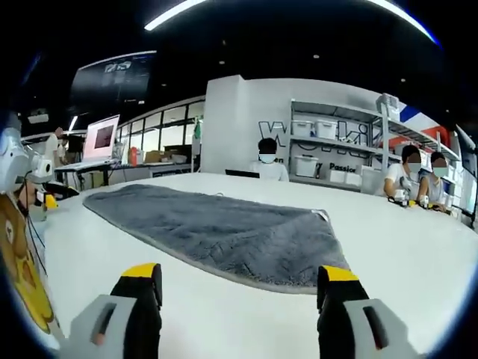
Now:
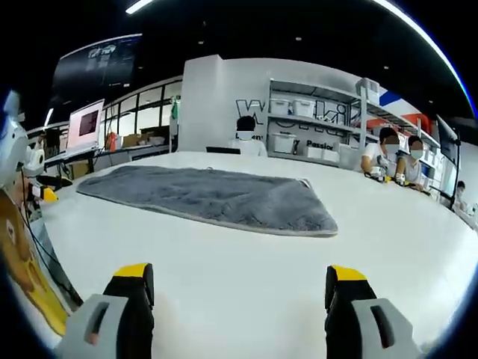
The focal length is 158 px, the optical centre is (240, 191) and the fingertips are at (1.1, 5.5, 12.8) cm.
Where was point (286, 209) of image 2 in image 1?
[291, 256]
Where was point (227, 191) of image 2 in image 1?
[226, 225]
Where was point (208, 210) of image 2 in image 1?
[195, 250]
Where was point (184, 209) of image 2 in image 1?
[171, 243]
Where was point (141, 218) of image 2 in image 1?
[131, 245]
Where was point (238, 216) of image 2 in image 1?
[228, 262]
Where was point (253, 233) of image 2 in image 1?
[242, 285]
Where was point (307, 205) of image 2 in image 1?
[319, 249]
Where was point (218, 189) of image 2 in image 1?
[217, 222]
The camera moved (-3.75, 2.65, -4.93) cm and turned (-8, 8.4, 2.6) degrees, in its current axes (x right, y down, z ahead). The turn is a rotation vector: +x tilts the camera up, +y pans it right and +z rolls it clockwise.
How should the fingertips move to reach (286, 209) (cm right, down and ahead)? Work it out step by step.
Same point in image 1: (291, 256)
Lens distortion: too large to triangulate
Estimated depth ≈ 26.9 cm
Right of the camera ≈ 8.1 cm
Down from the camera ≈ 3.2 cm
From the fingertips = (right, down, depth) - fingertips = (8.1, 3.2, 26.9) - (1.1, 5.5, 12.8) = (7.0, -2.3, 14.1) cm
If I closed now, would that point be between the fingertips? no
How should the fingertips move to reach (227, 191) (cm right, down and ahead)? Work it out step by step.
Same point in image 1: (226, 225)
Lens distortion: small
With the camera's turn undone = (226, 225) rotated by (8, -8.4, -2.6) degrees = (204, 204)
Disparity in x = 204 - 227 = -23 px
Pixels from centre = 204 - 240 = -36 px
Depth = (focal length * move right - pixels from centre * move ahead) / disparity = (158 * (-3.75) - (-36) * (-4.93)) / (-23) = (-592.5 - 177.48) / (-23) = -769.98 / (-23) = 33.5 cm
Right of the camera = (x - centre x) * depth / focal length = (227 - 240) * 33.5 / 158 = -2.8 cm
Down from the camera = (y - centre y) * depth / focal length = (191 - 191) * 33.5 / 158 = 0.0 cm
From the fingertips = (right, down, depth) - fingertips = (-2.8, 0.0, 33.5) - (1.1, 5.5, 12.8) = (-3.9, -5.5, 20.7) cm
If I closed now, would that point be between the fingertips? no
